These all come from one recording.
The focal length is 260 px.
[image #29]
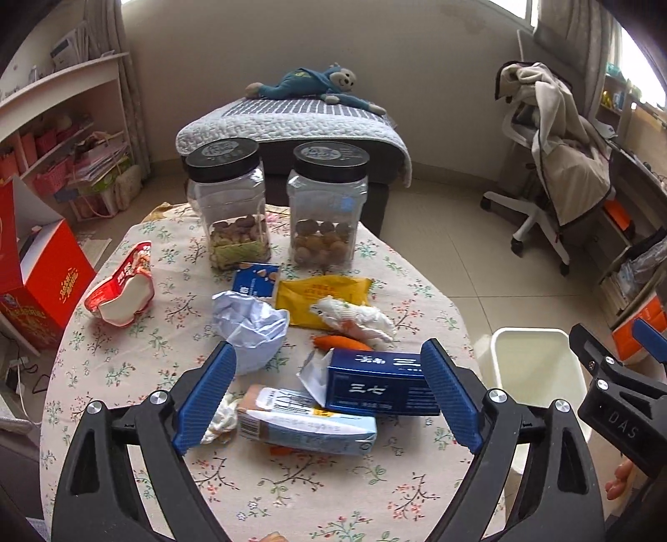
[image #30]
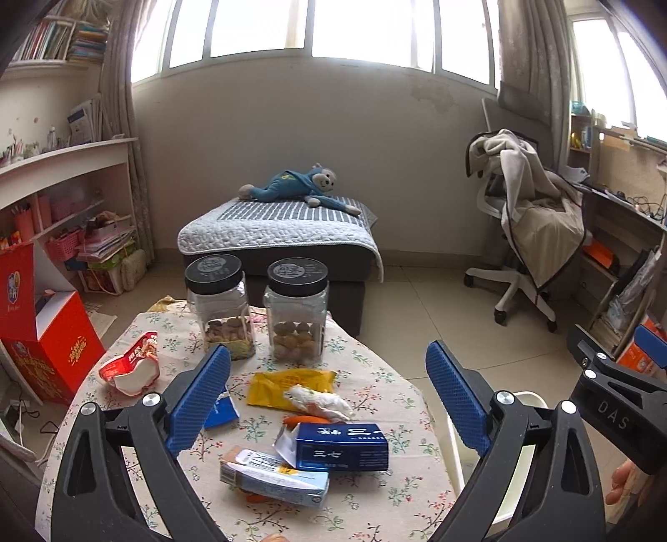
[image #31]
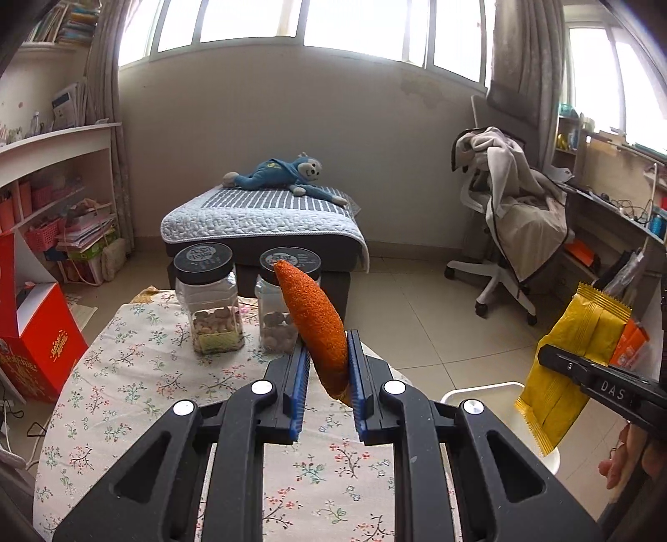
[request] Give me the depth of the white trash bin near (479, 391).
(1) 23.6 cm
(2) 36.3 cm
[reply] 2
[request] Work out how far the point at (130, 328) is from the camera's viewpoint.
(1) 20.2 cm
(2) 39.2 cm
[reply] 2
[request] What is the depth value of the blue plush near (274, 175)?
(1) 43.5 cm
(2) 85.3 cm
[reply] 2
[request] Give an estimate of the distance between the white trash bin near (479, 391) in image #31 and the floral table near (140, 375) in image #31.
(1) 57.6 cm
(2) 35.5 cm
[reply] 1
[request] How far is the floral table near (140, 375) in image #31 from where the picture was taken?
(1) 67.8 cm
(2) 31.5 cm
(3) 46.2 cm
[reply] 2
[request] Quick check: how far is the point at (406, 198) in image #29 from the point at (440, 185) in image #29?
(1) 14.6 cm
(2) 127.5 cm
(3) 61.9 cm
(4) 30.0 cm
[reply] 4
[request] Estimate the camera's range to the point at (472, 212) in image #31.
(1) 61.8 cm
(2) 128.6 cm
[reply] 2
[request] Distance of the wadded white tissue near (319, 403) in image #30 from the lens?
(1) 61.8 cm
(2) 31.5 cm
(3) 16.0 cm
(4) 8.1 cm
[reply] 2
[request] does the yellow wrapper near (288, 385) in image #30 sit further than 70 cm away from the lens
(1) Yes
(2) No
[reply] 2
